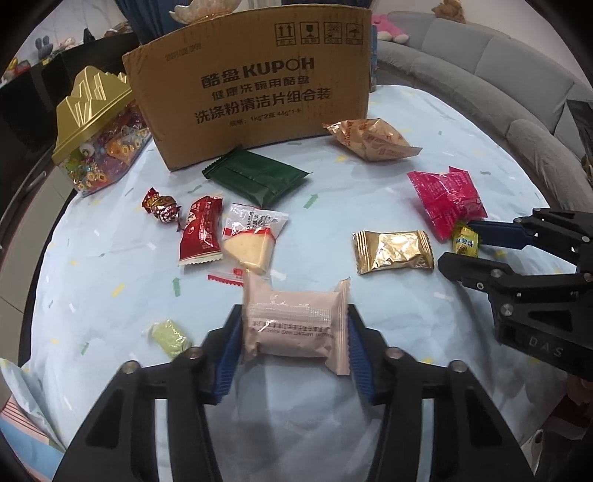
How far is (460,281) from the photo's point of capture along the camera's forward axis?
0.124 meters

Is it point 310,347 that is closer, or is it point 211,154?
point 310,347

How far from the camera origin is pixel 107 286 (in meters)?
0.148

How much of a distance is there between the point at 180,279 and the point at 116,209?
155 millimetres

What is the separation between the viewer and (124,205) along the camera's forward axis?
0.205 metres

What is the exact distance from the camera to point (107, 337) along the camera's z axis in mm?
122

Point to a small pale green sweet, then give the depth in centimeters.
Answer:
(171, 336), 11.7 centimeters

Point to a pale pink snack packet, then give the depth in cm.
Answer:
(295,325), 9.9 cm

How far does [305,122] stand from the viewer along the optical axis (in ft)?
0.690

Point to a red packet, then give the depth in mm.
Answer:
[200,230], 146 mm

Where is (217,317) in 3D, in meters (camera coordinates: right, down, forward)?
(-0.047, 0.040, 0.130)

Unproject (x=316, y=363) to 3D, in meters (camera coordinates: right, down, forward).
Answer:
(0.012, 0.059, 0.111)

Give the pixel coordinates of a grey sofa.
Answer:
[500,82]

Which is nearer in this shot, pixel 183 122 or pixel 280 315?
pixel 280 315

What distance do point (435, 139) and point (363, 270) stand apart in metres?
0.222

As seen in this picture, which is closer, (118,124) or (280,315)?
(280,315)

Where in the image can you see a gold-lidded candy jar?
(96, 130)

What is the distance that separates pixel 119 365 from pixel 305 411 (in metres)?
0.130

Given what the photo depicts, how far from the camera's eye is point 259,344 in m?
0.099

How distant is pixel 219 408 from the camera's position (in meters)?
0.099

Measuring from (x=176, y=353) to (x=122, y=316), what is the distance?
6.5 cm

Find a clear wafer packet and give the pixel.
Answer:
(252, 237)

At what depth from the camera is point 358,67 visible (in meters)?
0.161
